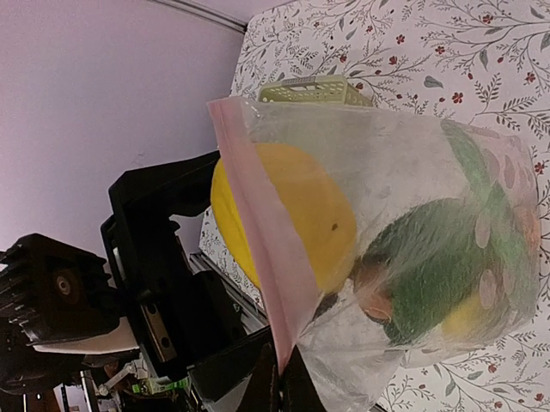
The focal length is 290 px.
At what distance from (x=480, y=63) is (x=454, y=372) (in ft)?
1.348

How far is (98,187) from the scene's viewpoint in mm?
674

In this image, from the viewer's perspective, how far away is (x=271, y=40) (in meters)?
0.642

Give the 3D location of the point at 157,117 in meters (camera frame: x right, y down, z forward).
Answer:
(-0.322, -0.236, 0.728)

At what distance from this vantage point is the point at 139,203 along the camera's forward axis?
0.150 metres

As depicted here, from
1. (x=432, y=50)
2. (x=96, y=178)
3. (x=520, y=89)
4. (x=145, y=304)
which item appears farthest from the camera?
(x=96, y=178)

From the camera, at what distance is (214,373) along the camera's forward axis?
119 mm

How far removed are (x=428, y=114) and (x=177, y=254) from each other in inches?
14.34

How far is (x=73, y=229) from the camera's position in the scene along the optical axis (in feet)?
2.137

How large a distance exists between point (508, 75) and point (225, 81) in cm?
73.9

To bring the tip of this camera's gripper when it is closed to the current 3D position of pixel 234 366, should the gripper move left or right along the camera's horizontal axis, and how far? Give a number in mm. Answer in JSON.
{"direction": "left", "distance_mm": 21}

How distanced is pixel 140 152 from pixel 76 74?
27.8 cm

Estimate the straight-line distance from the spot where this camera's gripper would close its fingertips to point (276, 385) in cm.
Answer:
2.5

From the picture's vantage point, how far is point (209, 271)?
0.179 meters

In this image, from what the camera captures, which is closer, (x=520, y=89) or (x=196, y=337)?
(x=196, y=337)

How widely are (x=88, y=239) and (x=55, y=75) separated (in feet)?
1.438

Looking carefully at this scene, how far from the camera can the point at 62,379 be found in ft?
0.440

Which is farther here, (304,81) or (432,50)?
(304,81)

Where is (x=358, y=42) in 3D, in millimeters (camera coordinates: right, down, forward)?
(145, -284, 448)

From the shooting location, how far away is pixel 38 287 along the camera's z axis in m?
0.066

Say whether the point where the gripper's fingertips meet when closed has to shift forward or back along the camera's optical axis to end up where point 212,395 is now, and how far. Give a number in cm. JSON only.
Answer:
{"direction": "forward", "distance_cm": 2.1}

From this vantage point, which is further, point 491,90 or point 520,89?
point 491,90

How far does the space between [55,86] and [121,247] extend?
67.5 centimetres

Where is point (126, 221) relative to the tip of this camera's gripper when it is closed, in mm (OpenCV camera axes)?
(-82, -43, 51)

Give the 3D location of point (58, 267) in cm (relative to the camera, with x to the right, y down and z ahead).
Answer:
(-8.0, 2.3, 8.5)

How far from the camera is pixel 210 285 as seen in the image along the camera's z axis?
17.5 centimetres

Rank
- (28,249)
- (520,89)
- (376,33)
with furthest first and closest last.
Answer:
1. (376,33)
2. (520,89)
3. (28,249)
